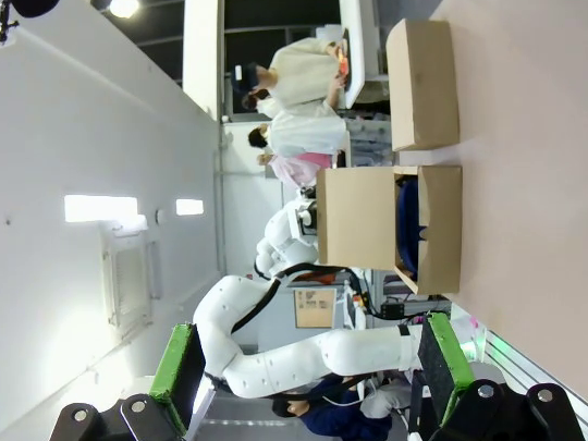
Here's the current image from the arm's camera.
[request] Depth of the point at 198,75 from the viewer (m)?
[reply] 5.856 meters
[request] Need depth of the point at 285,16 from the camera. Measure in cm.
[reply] 602.0 centimeters
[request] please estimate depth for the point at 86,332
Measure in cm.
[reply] 233.4 centimeters
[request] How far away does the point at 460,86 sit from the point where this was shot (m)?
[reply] 0.650 meters
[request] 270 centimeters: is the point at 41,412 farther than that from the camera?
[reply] no
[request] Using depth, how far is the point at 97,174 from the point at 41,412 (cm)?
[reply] 167.6 centimeters
